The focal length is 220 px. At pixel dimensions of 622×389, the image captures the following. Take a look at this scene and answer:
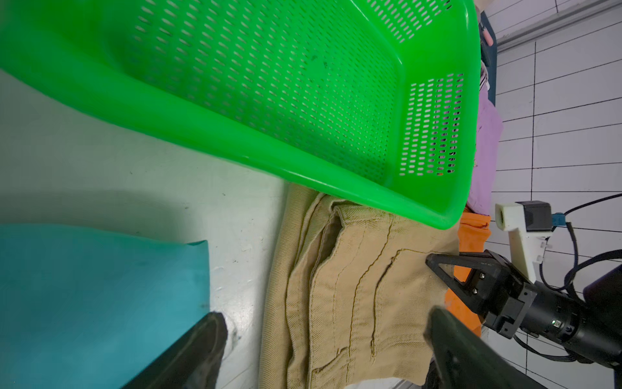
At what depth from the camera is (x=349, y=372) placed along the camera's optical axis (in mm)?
259

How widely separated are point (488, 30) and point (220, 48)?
0.77 m

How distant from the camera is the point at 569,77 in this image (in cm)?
55.5

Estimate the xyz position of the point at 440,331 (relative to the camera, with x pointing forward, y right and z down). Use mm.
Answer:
(87, 50, 52)

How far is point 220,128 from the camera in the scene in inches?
3.73

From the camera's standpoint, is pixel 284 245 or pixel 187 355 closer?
pixel 187 355

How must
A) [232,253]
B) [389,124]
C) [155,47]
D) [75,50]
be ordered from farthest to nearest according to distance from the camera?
[389,124]
[232,253]
[155,47]
[75,50]

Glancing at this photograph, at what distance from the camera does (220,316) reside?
0.12 meters

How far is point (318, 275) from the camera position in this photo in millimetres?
220

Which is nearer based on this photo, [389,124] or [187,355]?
[187,355]

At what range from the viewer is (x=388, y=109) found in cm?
31.5

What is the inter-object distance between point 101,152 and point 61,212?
0.04 metres

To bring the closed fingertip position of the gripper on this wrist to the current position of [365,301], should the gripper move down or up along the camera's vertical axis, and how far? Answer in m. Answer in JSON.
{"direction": "down", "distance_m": 0.078}

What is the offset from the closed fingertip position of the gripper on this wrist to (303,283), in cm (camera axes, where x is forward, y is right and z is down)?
(12.0, -1.2, 3.2)

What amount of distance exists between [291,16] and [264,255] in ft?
0.73

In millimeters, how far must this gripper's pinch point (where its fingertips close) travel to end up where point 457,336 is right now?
53

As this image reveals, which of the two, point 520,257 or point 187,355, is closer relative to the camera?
point 187,355

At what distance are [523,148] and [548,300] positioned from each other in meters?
0.54

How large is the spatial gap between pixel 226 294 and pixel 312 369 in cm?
11.5

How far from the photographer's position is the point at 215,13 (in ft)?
0.56

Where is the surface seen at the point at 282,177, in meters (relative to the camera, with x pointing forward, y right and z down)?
(0.121, -0.018, -0.009)

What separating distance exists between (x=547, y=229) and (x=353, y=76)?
11.38 inches

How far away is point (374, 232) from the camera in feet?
0.88

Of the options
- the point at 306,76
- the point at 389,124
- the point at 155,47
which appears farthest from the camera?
the point at 389,124

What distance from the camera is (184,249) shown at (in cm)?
12.7

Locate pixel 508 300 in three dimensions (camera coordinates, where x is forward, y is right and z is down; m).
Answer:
(0.249, 0.222, 0.115)

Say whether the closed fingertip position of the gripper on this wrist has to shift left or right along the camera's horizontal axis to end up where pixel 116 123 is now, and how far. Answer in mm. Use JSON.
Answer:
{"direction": "left", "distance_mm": 74}
